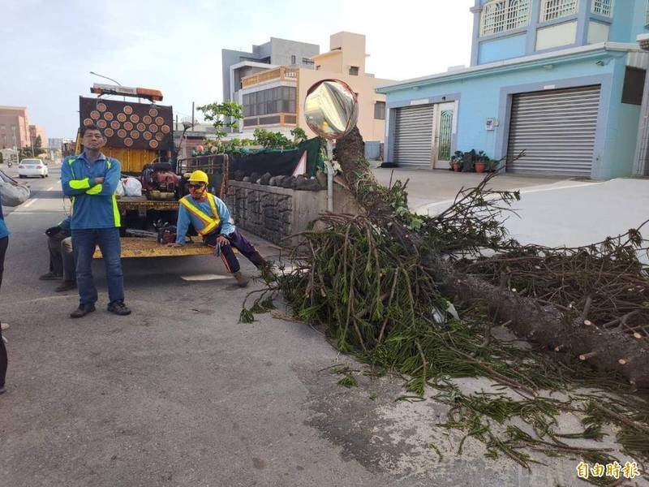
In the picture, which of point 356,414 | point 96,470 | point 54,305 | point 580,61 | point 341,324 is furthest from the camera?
point 580,61

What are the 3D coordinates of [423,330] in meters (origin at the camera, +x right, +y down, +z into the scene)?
(0.87, 0.76, 4.18)

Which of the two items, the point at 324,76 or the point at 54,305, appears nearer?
the point at 54,305

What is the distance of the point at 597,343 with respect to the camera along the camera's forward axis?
3572 millimetres

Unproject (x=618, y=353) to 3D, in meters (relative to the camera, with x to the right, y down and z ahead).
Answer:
(2.13, 0.80, 3.45)

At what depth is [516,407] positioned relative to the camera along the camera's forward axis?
3205mm

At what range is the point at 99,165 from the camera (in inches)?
190

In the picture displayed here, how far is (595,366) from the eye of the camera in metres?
3.68

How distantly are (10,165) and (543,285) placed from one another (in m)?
49.6

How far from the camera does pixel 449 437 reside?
295 cm

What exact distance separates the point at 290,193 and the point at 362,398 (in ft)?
18.3

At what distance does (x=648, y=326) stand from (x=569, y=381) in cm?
69

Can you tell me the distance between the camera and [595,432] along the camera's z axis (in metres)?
2.92

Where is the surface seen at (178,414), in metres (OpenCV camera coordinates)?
(-0.96, 1.12, 3.13)

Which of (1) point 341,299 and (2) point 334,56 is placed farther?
(2) point 334,56

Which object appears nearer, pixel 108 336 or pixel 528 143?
pixel 108 336

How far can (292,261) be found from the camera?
557 centimetres

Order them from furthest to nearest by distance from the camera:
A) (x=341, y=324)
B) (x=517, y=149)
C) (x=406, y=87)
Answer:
(x=406, y=87), (x=517, y=149), (x=341, y=324)

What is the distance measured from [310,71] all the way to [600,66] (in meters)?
30.2

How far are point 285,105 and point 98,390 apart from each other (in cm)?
3774

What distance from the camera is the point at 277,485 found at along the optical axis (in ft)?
8.16

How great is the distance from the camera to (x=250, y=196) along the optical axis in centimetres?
1050

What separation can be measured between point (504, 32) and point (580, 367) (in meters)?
18.0
